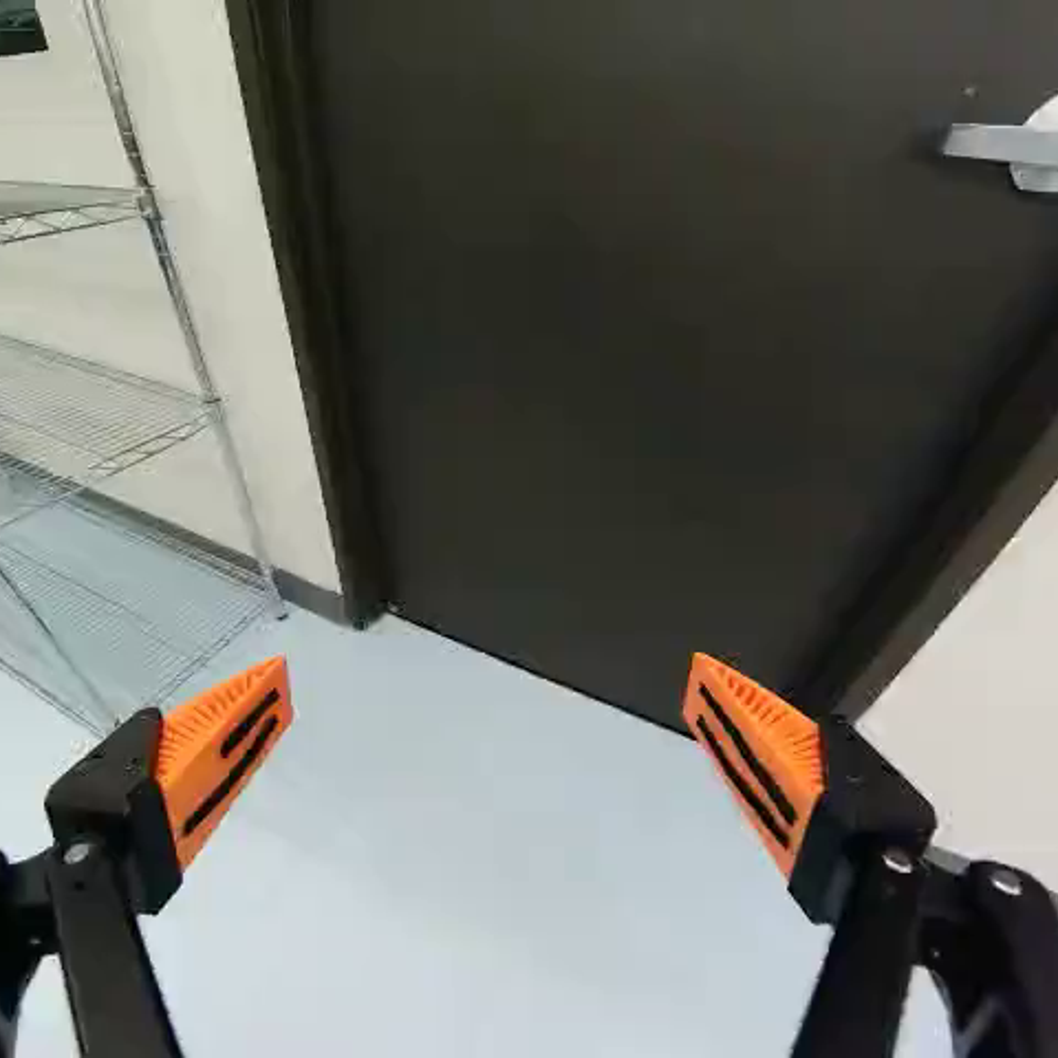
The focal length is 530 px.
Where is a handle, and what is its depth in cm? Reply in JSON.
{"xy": [1054, 148], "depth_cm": 38.7}
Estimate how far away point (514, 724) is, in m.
1.028
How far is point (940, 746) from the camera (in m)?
0.721
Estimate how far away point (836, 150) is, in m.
0.468
